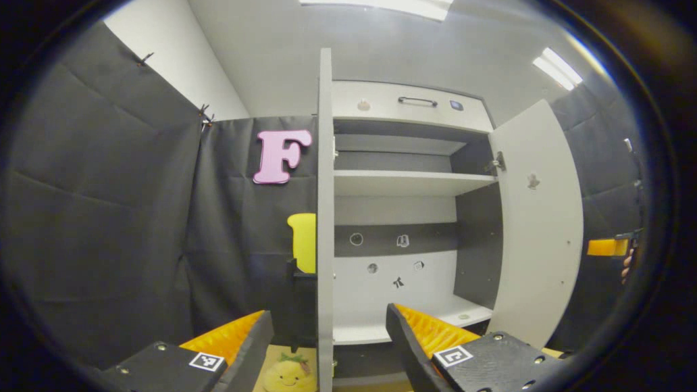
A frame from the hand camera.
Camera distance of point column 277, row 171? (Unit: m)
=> Approx. 0.817 m.
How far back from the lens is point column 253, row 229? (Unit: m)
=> Approx. 0.760 m.
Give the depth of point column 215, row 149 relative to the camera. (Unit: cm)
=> Approx. 81.3 cm.
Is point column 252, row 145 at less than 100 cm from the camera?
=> Yes.
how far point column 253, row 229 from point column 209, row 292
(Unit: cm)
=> Approx. 38.0 cm.
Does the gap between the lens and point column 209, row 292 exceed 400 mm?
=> Yes.
